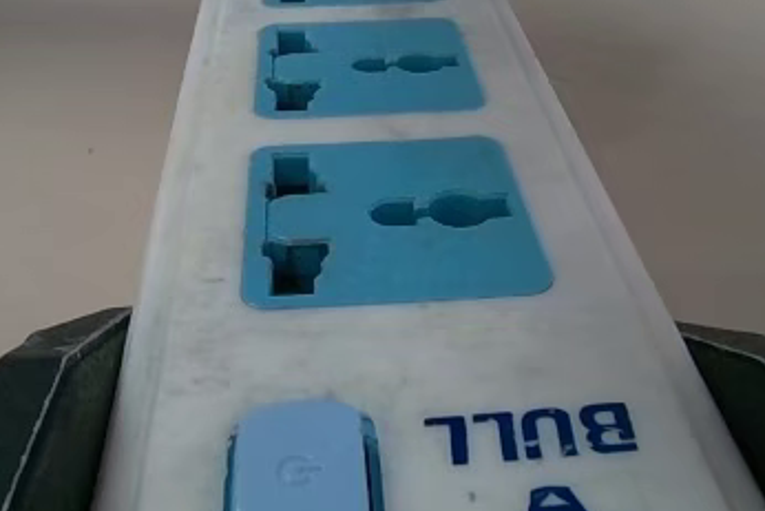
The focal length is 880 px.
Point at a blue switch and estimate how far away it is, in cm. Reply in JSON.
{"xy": [299, 483], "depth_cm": 6.9}
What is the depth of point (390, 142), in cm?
11.4
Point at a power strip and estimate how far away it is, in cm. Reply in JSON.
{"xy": [480, 503], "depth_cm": 7.0}
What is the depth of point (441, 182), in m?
0.106
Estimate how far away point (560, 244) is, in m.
0.096
